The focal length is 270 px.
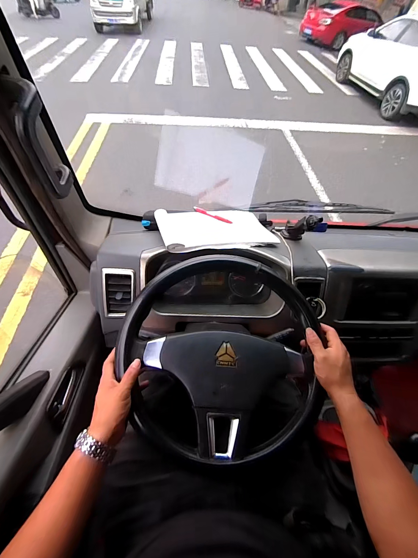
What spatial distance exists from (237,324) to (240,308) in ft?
0.179

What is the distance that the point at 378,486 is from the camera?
1.312 ft

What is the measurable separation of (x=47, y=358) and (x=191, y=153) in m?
0.715

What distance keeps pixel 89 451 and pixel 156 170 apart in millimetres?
749

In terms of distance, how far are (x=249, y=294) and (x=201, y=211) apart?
0.289m

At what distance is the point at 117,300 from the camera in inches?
26.39

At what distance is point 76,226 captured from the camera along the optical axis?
0.684m

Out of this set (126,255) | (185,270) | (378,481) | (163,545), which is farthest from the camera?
(126,255)

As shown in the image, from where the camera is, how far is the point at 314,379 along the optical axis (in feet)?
1.694

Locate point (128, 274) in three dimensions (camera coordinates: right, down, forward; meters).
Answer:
(-0.196, -0.012, 0.645)

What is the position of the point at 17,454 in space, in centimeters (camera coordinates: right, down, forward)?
(-32.2, 29.5, 44.8)

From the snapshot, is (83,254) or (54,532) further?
(83,254)

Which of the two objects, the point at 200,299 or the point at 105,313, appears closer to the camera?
the point at 105,313

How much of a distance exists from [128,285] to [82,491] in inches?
15.75

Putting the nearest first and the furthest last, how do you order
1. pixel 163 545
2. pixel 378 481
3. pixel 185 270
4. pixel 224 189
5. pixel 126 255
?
pixel 163 545, pixel 378 481, pixel 185 270, pixel 126 255, pixel 224 189

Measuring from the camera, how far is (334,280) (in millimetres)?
670

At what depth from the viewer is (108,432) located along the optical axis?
1.376ft

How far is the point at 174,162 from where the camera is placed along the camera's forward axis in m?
0.860

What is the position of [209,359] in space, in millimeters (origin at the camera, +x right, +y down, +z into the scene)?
(0, 154, 510)

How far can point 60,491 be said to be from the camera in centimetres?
38.4

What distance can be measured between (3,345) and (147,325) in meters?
2.057

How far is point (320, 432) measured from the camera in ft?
2.283

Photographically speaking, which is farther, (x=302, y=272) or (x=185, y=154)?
(x=185, y=154)
